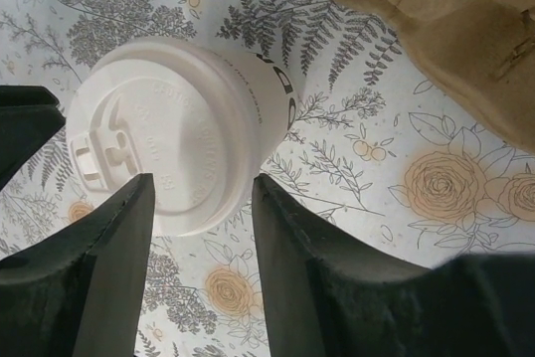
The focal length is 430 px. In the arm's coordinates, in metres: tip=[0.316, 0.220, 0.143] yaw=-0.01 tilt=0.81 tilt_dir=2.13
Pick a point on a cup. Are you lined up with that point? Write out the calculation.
Cup: pixel (183, 108)
Where the gripper would land if lowered vertically: (227, 164)
Error right in the picture ≈ -0.019 m
Error up in the picture ≈ 0.020 m
Picture right, in the arm's axes = (cos(yaw), sin(yaw)) = (cos(-0.01), sin(-0.01)) = (1.000, -0.010)
Picture up, in the arm's axes = (-sin(yaw), cos(yaw)) = (0.010, 1.000)
Move = error right × picture right + error up × picture up = -0.019 × (1.000, -0.010) + 0.020 × (0.010, 1.000) = (-0.019, 0.020) m
Goal = tip + move = (0.316, 0.220) + (-0.019, 0.020) = (0.297, 0.240) m
Distance to move = √((-0.019)² + 0.020²) = 0.028 m
Lined up (within 0.02 m)? 0.028 ≥ 0.02, so no
